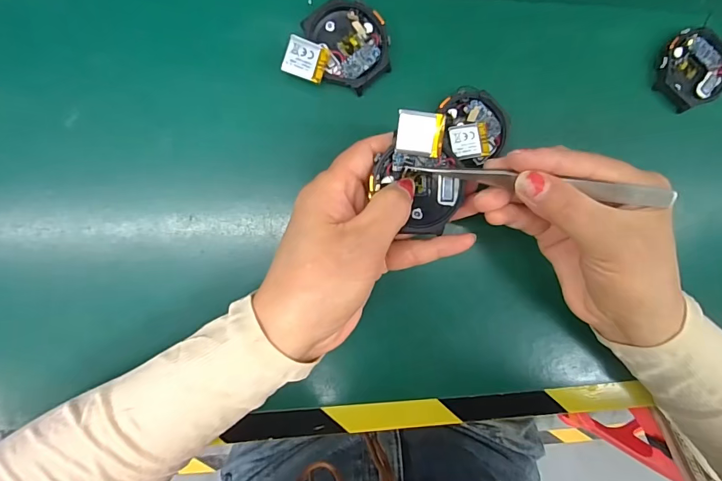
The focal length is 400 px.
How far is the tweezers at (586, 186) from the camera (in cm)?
20.5
